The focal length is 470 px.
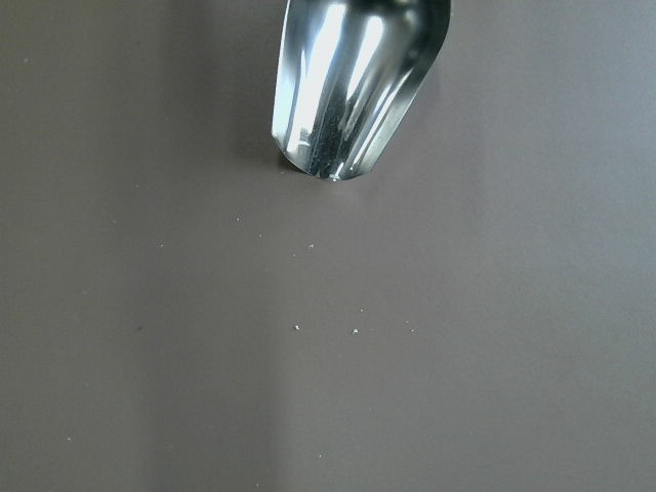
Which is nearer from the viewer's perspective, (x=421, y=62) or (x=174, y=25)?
(x=421, y=62)

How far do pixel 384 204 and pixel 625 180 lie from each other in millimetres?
162

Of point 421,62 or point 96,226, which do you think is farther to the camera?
point 96,226

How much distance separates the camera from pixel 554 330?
31.7 cm

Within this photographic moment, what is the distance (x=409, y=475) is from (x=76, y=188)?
29.7 cm

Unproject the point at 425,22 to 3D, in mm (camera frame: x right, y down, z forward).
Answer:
(59, -136, 289)

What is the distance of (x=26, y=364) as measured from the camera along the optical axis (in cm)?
32.2

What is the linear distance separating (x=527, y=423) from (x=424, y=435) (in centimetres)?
6.9

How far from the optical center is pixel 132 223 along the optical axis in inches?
12.66

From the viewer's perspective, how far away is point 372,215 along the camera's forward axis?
12.58 inches

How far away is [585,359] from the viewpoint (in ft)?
1.04

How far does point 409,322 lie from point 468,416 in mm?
75

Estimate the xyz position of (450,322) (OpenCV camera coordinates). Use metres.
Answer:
(0.081, 0.052, 0.318)

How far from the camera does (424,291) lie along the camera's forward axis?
0.32m

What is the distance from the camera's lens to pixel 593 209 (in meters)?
0.32

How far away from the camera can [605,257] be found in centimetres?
31.7

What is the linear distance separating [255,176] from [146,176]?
2.93 inches

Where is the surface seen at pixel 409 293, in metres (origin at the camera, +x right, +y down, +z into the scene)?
(0.054, 0.033, 0.319)

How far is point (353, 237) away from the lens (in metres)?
0.32

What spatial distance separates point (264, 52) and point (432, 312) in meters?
0.21
